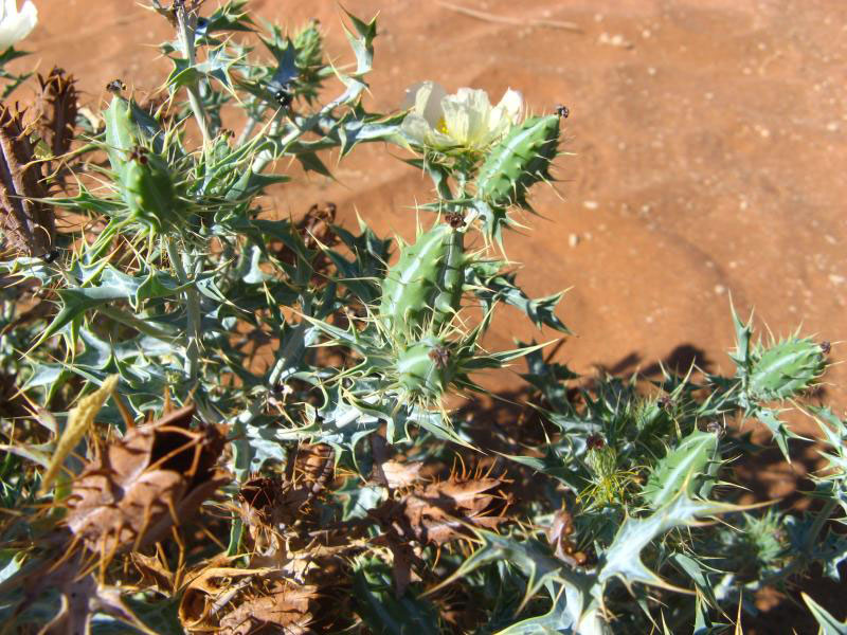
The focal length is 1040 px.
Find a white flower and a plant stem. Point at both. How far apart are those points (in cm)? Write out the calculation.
White flower: pixel (457, 116), depth: about 42.5 cm
Plant stem: pixel (191, 312), depth: about 40.0 cm
Offset across the image: about 13.1 cm
Depth offset = 42.5 - 40.0 = 2.5 cm
Total distance = sqrt(offset across the image^2 + depth offset^2) = sqrt(13.1^2 + 2.5^2) = 13.3 cm
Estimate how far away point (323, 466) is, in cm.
42.1
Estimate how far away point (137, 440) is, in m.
0.293
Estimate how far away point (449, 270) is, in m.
0.370
